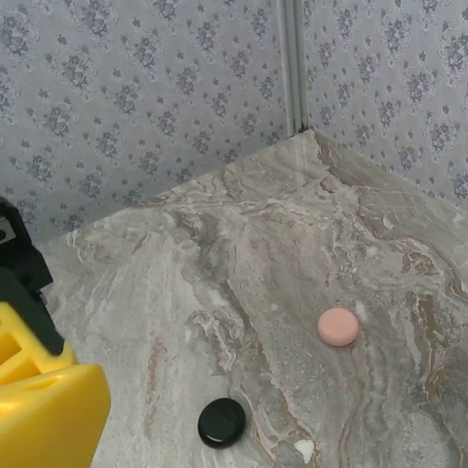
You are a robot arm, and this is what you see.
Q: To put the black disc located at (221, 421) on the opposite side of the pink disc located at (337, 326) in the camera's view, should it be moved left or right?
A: right
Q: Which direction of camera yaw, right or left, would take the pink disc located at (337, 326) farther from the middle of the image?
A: left
